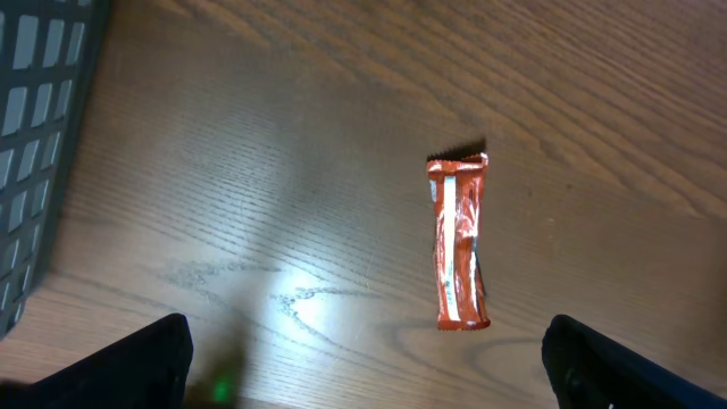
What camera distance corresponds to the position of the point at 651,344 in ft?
1.413

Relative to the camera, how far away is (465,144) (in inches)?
12.70

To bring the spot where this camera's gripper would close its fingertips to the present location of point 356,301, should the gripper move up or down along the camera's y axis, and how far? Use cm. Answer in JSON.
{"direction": "down", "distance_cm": 6.2}

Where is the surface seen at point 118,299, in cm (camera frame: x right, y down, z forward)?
(-23.0, 8.7, 33.9)

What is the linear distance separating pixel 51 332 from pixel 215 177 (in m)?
0.224

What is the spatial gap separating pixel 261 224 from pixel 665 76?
1.240ft

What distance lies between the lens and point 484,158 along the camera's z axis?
31.4cm

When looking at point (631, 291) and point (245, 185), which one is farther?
point (631, 291)

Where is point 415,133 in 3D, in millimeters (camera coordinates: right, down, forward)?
(42, -61, 315)

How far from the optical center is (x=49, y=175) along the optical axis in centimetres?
25.6

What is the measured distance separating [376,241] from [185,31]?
0.753ft

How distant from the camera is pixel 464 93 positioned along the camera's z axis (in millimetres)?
307

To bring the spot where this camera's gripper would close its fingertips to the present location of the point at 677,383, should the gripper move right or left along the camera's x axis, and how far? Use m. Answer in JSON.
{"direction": "right", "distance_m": 0.051}

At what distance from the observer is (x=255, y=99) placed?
0.292m

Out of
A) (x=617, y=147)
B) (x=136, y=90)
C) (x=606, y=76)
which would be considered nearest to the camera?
(x=136, y=90)

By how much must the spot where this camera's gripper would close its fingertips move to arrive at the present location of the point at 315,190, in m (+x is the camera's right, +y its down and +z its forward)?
(-0.044, -0.047, 0.228)

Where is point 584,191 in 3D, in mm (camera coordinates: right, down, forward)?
(209, -14, 351)

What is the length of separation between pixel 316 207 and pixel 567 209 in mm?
241

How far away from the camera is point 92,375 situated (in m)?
0.065

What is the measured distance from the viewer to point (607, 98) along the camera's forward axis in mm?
321

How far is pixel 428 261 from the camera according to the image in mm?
360

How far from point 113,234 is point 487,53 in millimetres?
352

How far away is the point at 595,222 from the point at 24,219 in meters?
0.472

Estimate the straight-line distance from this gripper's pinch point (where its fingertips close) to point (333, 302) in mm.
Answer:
278

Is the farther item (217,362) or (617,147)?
(217,362)

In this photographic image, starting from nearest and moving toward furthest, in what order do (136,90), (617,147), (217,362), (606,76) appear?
1. (136,90)
2. (606,76)
3. (617,147)
4. (217,362)

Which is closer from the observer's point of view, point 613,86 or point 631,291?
point 613,86
